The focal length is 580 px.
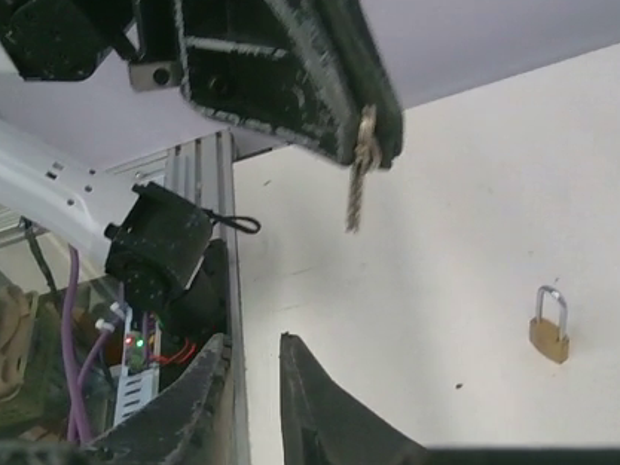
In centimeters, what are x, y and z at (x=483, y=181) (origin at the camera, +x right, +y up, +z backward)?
(16.9, 4.8, -58.7)

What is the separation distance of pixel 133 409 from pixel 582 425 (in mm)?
364

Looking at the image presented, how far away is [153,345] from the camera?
55.1cm

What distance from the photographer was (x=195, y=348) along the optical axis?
52.4 cm

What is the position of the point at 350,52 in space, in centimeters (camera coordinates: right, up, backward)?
(1.0, 4.6, -15.4)

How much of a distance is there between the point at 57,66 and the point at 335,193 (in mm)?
367

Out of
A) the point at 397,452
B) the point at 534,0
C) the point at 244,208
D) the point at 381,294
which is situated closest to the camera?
the point at 397,452

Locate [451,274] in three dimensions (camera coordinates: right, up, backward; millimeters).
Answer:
(123, -37, -518)

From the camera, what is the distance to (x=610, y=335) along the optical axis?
44.2 cm

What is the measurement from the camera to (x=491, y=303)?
48.6cm

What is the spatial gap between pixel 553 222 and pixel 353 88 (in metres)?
0.431

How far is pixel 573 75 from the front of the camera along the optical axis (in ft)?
2.186

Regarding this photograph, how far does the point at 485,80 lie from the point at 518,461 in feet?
2.607

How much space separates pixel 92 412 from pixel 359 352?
0.259 metres

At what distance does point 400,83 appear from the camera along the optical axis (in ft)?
2.533

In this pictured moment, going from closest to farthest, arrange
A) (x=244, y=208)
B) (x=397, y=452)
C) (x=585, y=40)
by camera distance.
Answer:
(x=397, y=452) → (x=244, y=208) → (x=585, y=40)

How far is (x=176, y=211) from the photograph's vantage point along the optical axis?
47.1 cm

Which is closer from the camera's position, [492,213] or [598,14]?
[492,213]

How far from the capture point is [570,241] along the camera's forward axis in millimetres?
511

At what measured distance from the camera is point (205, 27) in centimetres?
18.9

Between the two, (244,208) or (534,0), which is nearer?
(244,208)

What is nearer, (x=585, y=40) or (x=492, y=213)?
(x=492, y=213)

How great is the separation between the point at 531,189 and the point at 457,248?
0.318 feet
